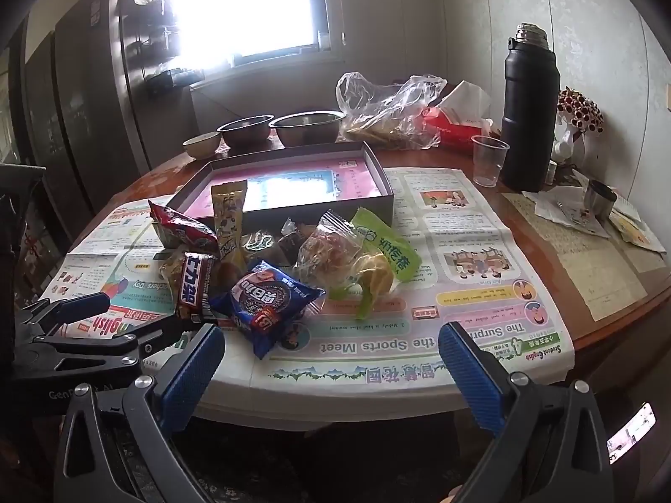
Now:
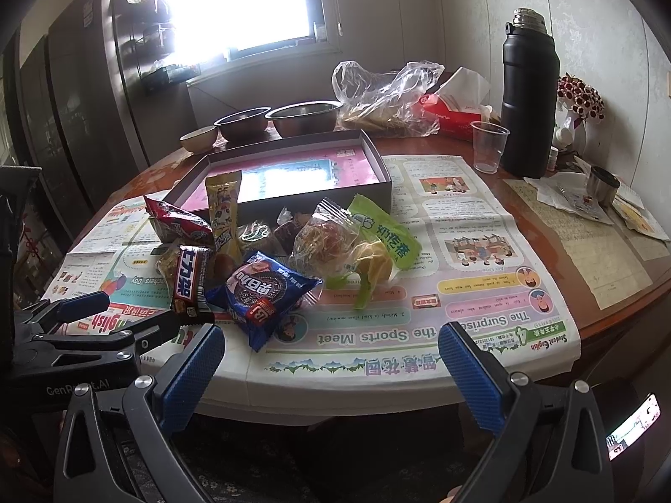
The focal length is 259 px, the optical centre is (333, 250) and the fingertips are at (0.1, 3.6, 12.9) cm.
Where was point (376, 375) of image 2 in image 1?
[377, 383]
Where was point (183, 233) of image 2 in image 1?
[187, 240]
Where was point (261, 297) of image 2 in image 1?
[266, 305]
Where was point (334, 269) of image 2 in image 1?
[337, 280]
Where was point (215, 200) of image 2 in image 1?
[221, 209]
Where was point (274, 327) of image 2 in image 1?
[278, 336]
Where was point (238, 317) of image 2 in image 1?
[242, 324]
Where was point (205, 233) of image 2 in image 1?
[210, 240]
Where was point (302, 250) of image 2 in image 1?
[307, 260]
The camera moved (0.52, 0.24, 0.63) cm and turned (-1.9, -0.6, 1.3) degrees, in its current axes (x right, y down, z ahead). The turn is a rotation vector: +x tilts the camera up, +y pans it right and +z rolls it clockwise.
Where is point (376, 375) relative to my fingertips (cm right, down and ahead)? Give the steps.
Match in image 1: (377, 383)
Lens distortion: too large to triangulate
Depth ≈ 15.2 cm
Right of the camera ≈ 2.8 cm
Down from the camera ≈ 8.1 cm
From the fingertips = (right, down, depth) − fingertips = (2.8, 8.1, 15.2) − (0.1, 3.6, 12.9) = (2.7, 4.5, 2.3) cm
Between the fingers? no
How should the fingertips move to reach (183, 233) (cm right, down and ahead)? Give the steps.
Match in image 1: (187, 240)
Lens distortion: too large to triangulate
Depth ≈ 24.0 cm
Right of the camera ≈ -15.8 cm
Down from the camera ≈ -1.8 cm
From the fingertips = (right, down, depth) − fingertips = (-15.8, -1.8, 24.0) − (0.1, 3.6, 12.9) = (-15.9, -5.4, 11.1) cm
Between the fingers? no
